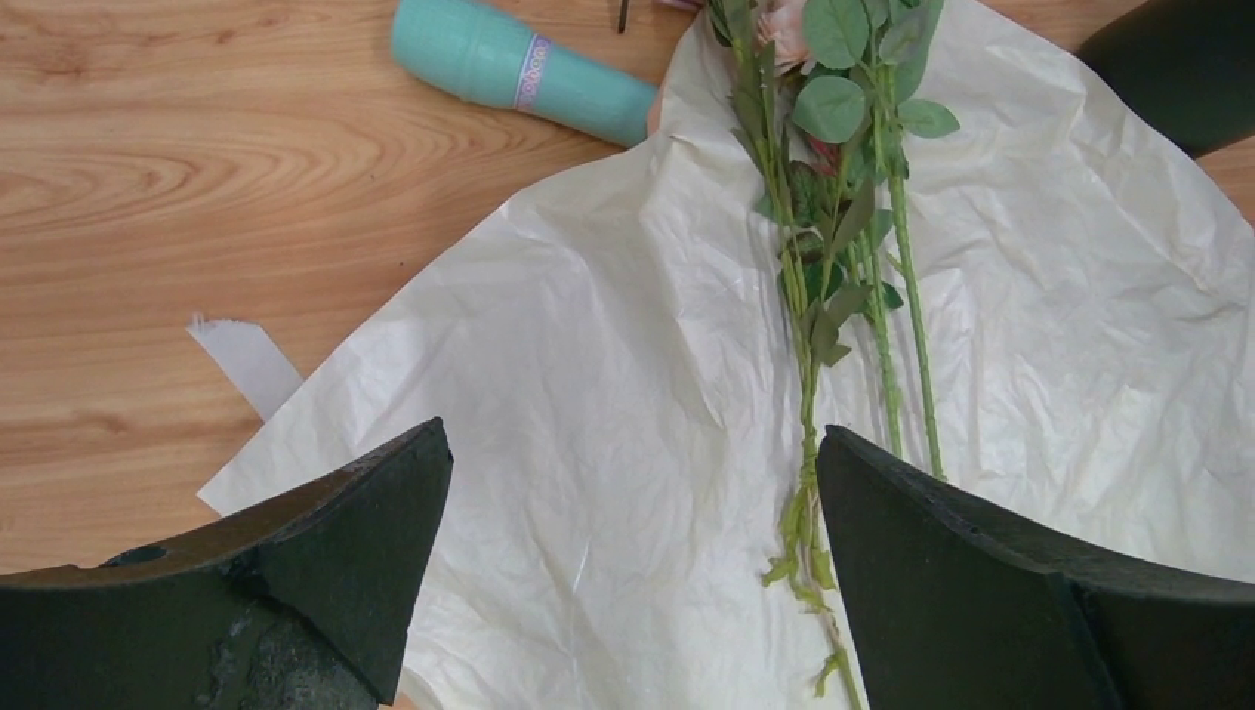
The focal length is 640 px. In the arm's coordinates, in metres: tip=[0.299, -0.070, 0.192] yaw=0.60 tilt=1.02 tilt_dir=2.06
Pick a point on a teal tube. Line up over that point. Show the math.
Teal tube: at (463, 45)
Spot straight below the gripper: (576, 436)
Gap right in the image ≈ -0.056 m
Gap up in the image ≈ 0.177 m
Image right, in the arm's axes = (cos(yaw), sin(yaw)) = (cos(0.60), sin(0.60)) = (0.825, 0.565)
Image up, in the arm's axes = (-sin(yaw), cos(yaw)) = (-0.565, 0.825)
Move = gap right · image right + gap up · image up = -0.056 · (0.825, 0.565) + 0.177 · (-0.565, 0.825) = (-0.146, 0.114) m
Target = tip + move = (0.299, -0.070) + (-0.146, 0.114) = (0.153, 0.044) m
Length of the move = √((-0.146)² + 0.114²) = 0.185 m
Lined up to begin with (within 0.02 m)? 0.185 ≥ 0.02, so no
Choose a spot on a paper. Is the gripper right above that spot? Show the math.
Paper: at (582, 336)
Spot straight below the gripper: (576, 436)
Gap right in the image ≈ 0.001 m
Gap up in the image ≈ 0.043 m
Image right, in the arm's axes = (cos(yaw), sin(yaw)) = (cos(0.60), sin(0.60)) = (0.825, 0.565)
Image up, in the arm's axes = (-sin(yaw), cos(yaw)) = (-0.565, 0.825)
Move = gap right · image right + gap up · image up = 0.001 · (0.825, 0.565) + 0.043 · (-0.565, 0.825) = (-0.023, 0.036) m
Target = tip + move = (0.299, -0.070) + (-0.023, 0.036) = (0.276, -0.034) m
Length of the move = √((-0.023)² + 0.036²) = 0.043 m
Lined up (within 0.02 m)? 0.043 ≥ 0.02, so no
